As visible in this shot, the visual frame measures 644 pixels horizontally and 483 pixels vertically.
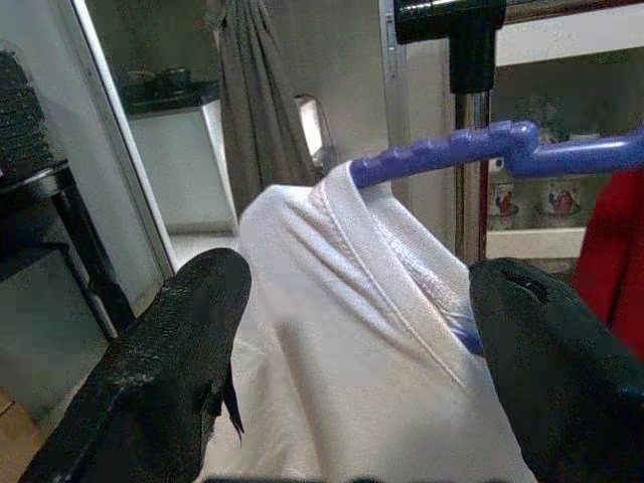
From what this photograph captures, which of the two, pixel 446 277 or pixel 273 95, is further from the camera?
pixel 273 95

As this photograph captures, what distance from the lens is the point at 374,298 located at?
140 mm

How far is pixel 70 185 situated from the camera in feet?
3.702

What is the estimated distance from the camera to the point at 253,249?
0.162 metres

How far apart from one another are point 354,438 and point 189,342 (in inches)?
4.18

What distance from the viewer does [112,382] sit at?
0.058 m

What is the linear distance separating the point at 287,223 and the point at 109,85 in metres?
1.465

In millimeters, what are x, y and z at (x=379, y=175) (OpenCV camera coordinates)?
(18, -22, 139)

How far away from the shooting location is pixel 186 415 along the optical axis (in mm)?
66

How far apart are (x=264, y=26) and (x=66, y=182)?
679 mm

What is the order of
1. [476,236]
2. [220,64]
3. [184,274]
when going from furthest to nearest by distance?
[220,64]
[476,236]
[184,274]

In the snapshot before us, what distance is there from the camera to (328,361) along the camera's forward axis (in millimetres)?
153

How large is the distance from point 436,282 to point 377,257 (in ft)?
0.070

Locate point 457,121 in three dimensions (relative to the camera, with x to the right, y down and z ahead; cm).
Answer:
(8.2, -7.3, 25.2)

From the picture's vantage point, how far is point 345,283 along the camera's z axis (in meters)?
0.145

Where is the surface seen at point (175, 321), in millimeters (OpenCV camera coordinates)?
(-25, 14, 68)

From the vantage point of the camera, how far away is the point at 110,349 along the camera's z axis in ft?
0.213

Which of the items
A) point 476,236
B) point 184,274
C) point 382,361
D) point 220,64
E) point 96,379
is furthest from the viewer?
point 220,64

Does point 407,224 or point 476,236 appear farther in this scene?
point 476,236

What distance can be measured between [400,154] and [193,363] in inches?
3.77

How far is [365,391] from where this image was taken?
14.1cm

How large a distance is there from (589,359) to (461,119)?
21.3 cm

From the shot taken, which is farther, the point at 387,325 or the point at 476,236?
the point at 476,236
